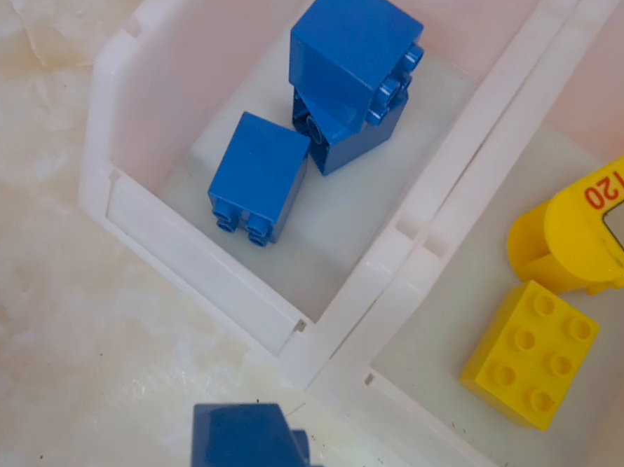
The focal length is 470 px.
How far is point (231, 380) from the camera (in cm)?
21.5
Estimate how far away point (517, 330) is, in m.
0.19
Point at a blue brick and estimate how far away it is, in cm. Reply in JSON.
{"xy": [244, 456], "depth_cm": 8.1}
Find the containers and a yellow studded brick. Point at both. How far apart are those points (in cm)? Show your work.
Containers: at (306, 339), depth ≈ 17.2 cm
Yellow studded brick: at (530, 354), depth ≈ 19.0 cm
Offset in the image plane ≈ 9.3 cm
Depth offset = 19.0 - 17.2 = 1.8 cm
Total distance = sqrt(offset in the image plane^2 + depth offset^2) = sqrt(9.3^2 + 1.8^2) = 9.5 cm
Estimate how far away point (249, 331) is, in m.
0.18
